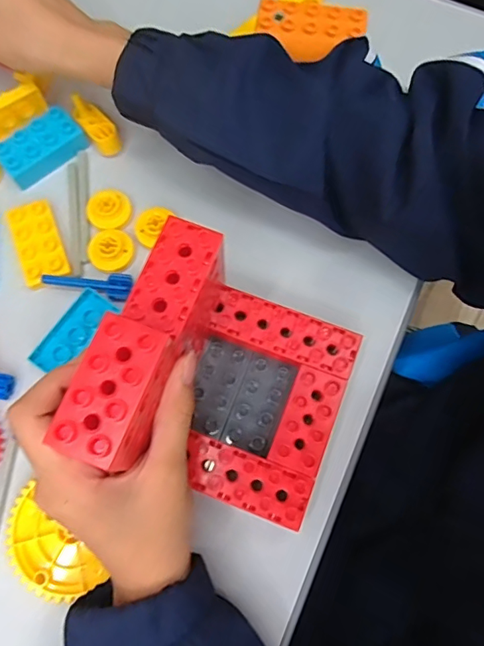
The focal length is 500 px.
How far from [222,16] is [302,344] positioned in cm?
40.6

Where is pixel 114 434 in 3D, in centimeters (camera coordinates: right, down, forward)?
(-5.4, 4.8, 21.2)

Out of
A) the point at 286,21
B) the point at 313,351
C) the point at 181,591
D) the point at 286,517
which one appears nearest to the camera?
the point at 181,591

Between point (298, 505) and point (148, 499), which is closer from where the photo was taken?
point (148, 499)

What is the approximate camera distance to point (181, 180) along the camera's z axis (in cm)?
38.4

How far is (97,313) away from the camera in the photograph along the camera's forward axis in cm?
34.4

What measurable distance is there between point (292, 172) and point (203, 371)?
13.9cm

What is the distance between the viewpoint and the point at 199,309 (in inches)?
12.81

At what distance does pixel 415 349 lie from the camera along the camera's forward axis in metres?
0.475

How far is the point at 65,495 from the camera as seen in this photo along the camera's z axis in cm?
22.4

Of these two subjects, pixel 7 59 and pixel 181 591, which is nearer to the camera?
pixel 181 591

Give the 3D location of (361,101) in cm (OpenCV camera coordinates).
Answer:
(7.0, -13.0, 29.1)

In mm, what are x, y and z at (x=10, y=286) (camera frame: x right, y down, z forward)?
(-168, -27, 361)

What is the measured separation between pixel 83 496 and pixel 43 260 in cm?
18.9

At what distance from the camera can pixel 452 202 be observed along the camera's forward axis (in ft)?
0.910

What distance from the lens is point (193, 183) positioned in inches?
15.06

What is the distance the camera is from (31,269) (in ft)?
1.145

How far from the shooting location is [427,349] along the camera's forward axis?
1.541 feet

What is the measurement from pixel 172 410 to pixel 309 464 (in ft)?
0.314

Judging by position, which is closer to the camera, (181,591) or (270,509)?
(181,591)

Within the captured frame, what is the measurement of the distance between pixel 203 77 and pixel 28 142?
15.2 cm

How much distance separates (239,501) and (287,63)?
10.38 inches

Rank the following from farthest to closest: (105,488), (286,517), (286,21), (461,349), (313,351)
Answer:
(461,349), (286,21), (313,351), (286,517), (105,488)
